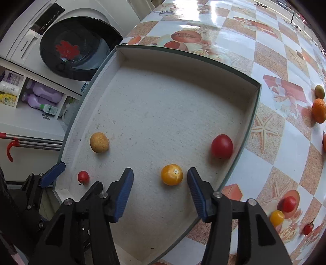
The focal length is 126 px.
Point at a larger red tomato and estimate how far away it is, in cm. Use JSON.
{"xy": [221, 146], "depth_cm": 10.7}
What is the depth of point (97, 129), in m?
0.177
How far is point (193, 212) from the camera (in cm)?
11.9
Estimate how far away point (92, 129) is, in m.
0.181
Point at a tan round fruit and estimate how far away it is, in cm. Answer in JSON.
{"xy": [99, 142], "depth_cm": 14.0}
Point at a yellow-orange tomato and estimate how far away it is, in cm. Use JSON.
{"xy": [172, 174], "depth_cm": 11.9}
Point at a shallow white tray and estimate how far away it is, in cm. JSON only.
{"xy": [183, 59], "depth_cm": 12.6}
